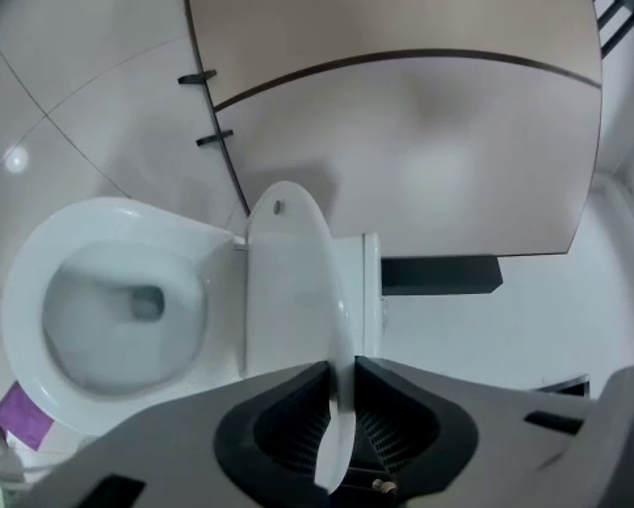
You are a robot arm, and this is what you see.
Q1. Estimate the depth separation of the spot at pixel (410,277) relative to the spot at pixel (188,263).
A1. About 57.2 centimetres.

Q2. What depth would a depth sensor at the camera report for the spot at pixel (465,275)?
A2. About 79.7 centimetres.

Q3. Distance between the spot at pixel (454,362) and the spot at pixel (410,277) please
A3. About 123.8 centimetres.

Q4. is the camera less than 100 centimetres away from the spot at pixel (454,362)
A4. No.

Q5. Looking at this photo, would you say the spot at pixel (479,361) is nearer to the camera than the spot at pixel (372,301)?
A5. No.

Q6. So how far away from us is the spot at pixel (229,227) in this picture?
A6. About 97.7 centimetres.

